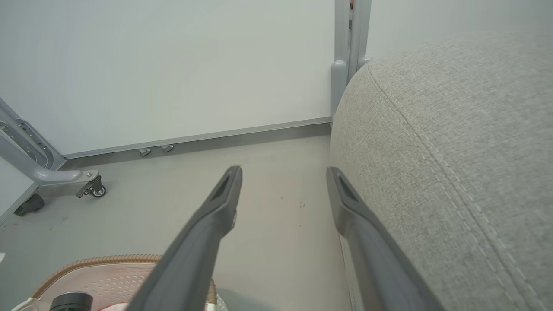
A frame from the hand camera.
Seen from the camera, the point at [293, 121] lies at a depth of 63.7 centimeters.
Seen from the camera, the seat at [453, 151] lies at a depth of 13.2 centimeters.
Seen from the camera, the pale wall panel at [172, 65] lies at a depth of 52.3 centimeters.
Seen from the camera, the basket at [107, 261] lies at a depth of 31.4 centimeters.
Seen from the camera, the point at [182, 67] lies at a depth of 52.8 centimeters.
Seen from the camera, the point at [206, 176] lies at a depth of 63.0 centimeters.
